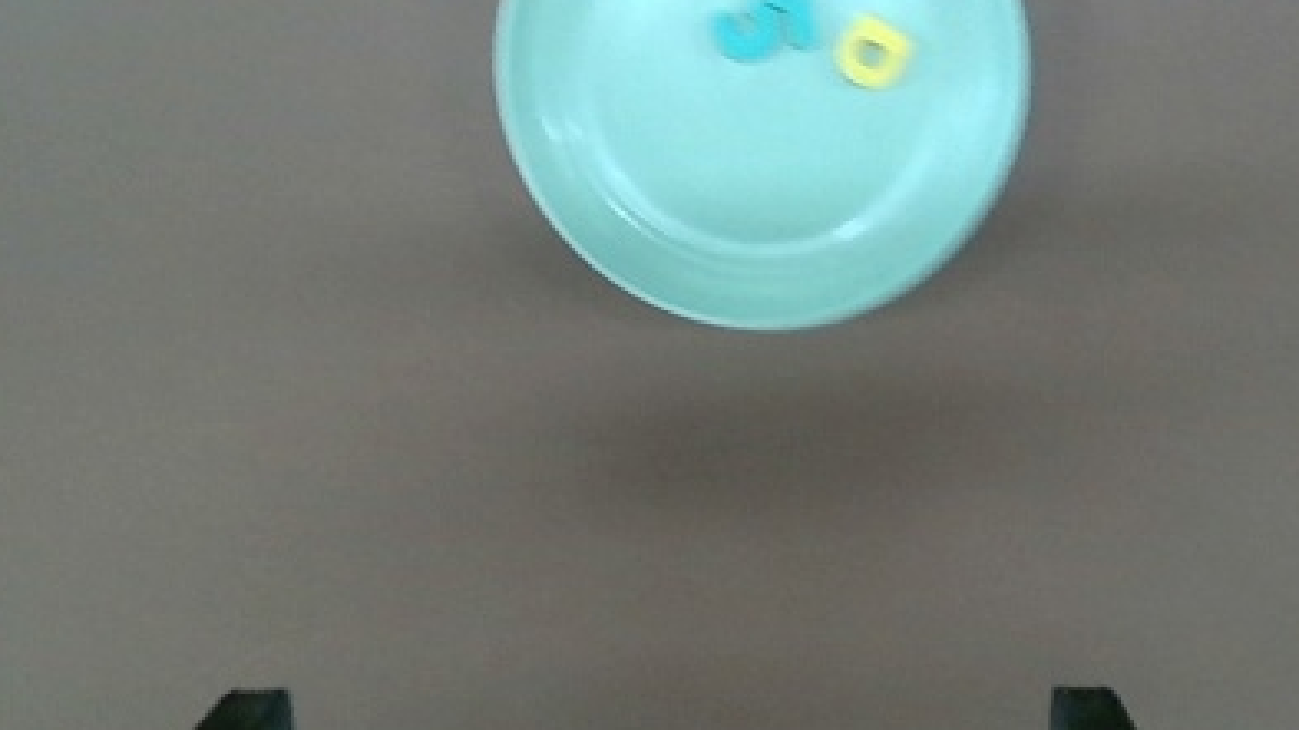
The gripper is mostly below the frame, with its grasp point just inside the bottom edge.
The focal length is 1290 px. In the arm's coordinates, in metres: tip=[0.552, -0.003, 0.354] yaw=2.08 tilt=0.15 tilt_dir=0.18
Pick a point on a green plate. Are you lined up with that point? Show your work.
Green plate: at (765, 21)
Where the gripper would land: (774, 183)
Offset right in the image ≈ -0.002 m
Offset up in the image ≈ 0.063 m
Image right, in the arm's axes = (cos(yaw), sin(yaw)) = (cos(2.08), sin(2.08)) = (-0.487, 0.873)
Image up, in the arm's axes = (-sin(yaw), cos(yaw)) = (-0.873, -0.487)
Move = offset right · image right + offset up · image up = -0.002 · (-0.487, 0.873) + 0.063 · (-0.873, -0.487) = (-0.054, -0.032) m
Target = tip + move = (0.552, -0.003) + (-0.054, -0.032) = (0.498, -0.035) m
Length of the move = √((-0.054)² + (-0.032)²) = 0.063 m
Lined up (within 0.02 m)? 0.063 ≥ 0.02, so no
